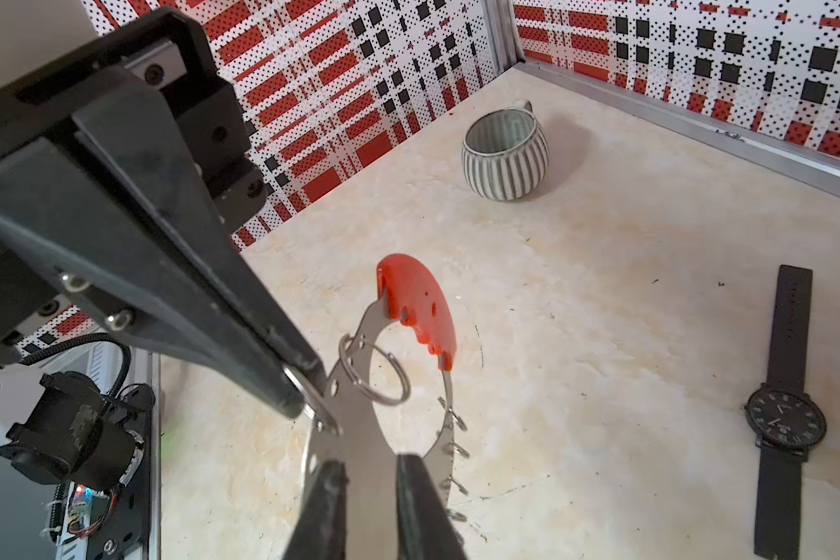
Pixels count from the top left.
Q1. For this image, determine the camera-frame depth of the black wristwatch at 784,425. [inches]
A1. around 11.5 in

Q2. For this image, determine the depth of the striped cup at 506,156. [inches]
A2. around 18.9 in

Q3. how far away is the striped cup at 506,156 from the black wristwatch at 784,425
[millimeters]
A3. around 312 mm

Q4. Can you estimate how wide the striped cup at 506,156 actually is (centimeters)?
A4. around 9.7 cm

